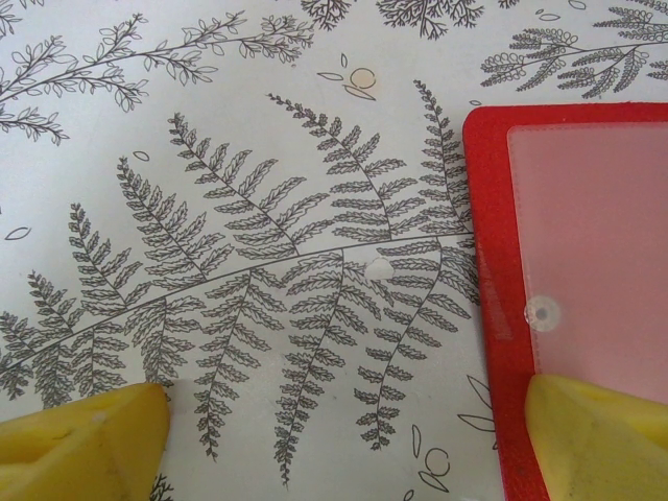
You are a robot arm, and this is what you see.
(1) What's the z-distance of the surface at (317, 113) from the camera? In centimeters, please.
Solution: 11.8 centimeters
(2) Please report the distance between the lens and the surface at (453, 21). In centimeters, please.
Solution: 12.5 centimeters
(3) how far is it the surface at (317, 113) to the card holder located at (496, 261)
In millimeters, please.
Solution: 64 millimeters
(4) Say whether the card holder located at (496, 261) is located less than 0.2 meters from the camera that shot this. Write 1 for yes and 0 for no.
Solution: 1
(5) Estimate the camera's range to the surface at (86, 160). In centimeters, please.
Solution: 11.6 centimeters
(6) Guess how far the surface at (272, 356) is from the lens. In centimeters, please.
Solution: 10.1 centimeters
